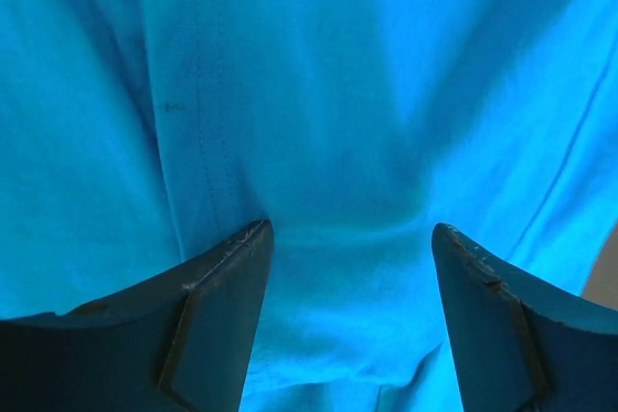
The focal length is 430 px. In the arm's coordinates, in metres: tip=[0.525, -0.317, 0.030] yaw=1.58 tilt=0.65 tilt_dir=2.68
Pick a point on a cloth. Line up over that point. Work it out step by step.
Cloth: at (359, 78)
Where the gripper would land: (349, 235)
Offset right in the image: about 0.002 m
Offset up in the image: about 0.052 m
Image right, in the arm's axes = (cos(yaw), sin(yaw)) = (cos(1.58), sin(1.58)) = (-0.009, 1.000)
Image up, in the arm's axes = (-sin(yaw), cos(yaw)) = (-1.000, -0.009)
Move = offset right * image right + offset up * image up = 0.002 * (-0.009, 1.000) + 0.052 * (-1.000, -0.009) = (-0.052, 0.002) m
New position = tip + move = (0.525, -0.317) + (-0.052, 0.002) = (0.473, -0.315) m
Distance to move = sqrt((-0.052)^2 + 0.002^2) = 0.052 m
Already lined up (within 0.02 m)? 0.052 >= 0.02, so no
